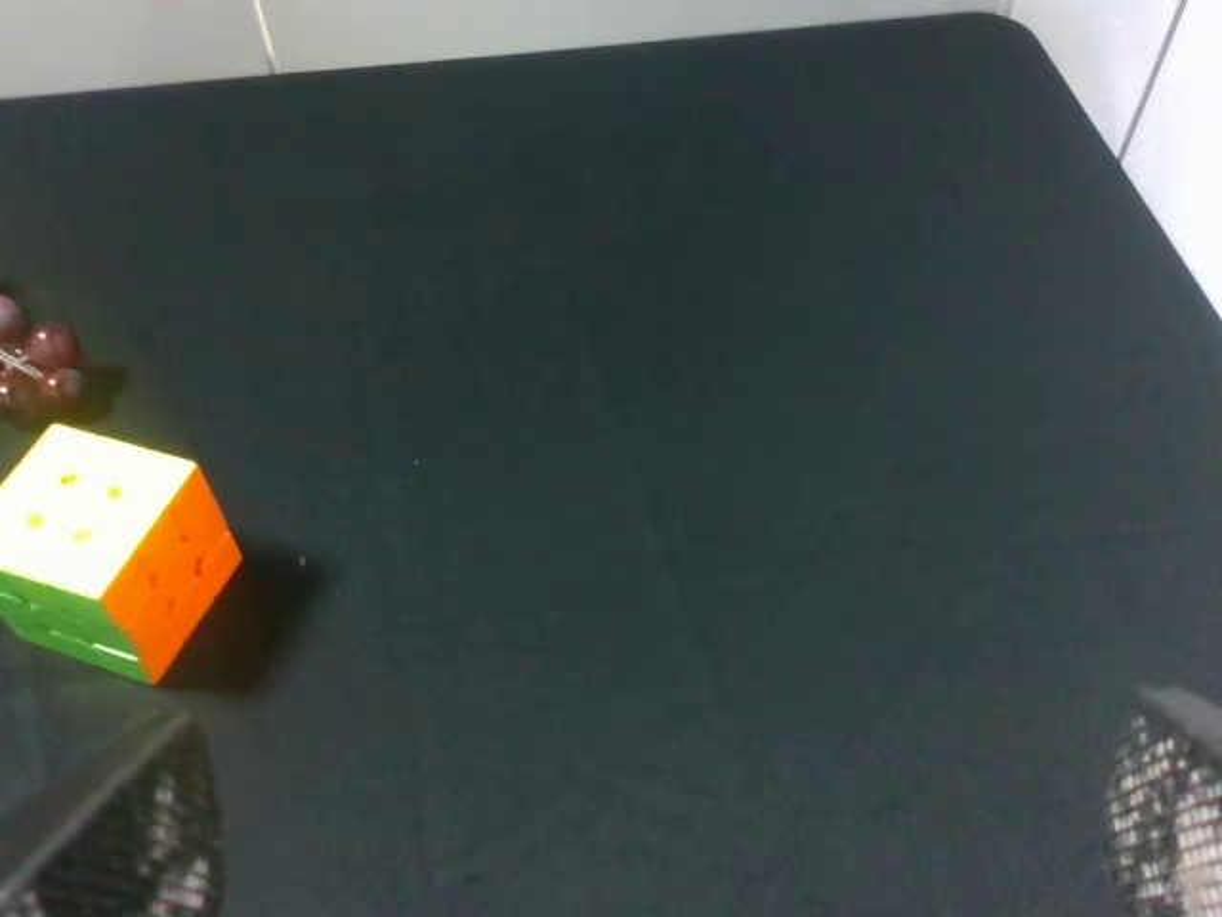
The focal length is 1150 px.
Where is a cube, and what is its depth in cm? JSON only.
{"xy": [117, 543], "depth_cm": 36.9}
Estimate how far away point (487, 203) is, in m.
0.565
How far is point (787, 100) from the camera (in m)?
0.620
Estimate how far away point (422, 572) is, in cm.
42.9
